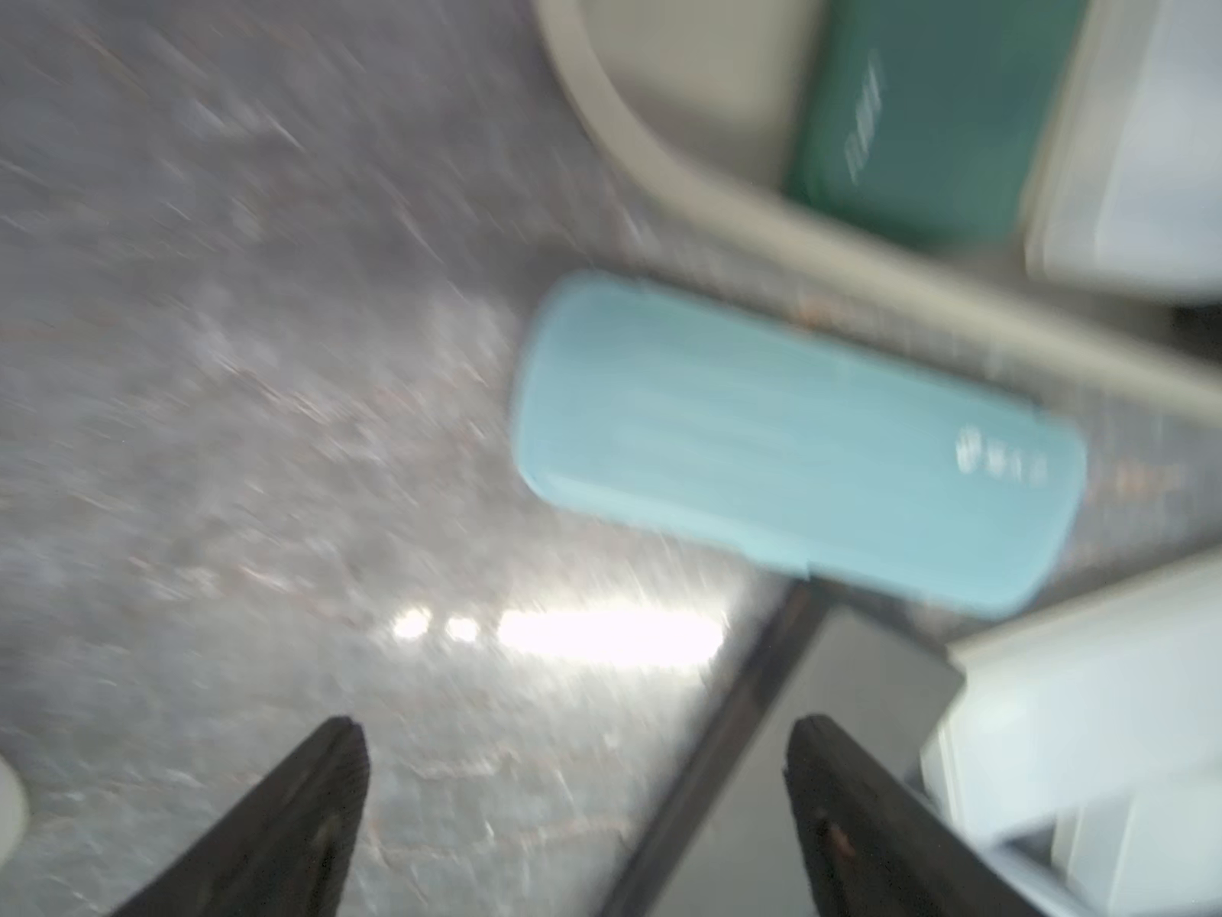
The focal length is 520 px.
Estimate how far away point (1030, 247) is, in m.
0.194
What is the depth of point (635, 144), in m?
0.118
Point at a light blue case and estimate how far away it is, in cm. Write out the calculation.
Position in the image: (696, 422)
Edge pixels: (520, 369), (1067, 531)
Size in pixels = √((1067 - 520)² + (531 - 369)²) = 570 px
True size ≈ 22.1 cm
Depth = focal length × true size / size in pixels = 520 × 22.1 / 570 = 20.2 cm
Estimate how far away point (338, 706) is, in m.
0.212
